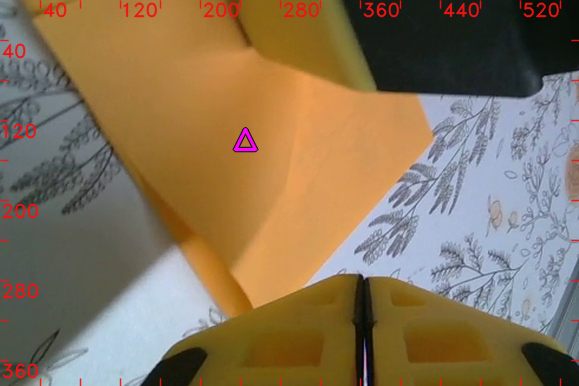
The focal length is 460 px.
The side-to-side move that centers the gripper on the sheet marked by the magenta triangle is 3 centimeters to the left.
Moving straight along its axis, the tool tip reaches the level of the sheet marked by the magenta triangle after 4 centimeters.
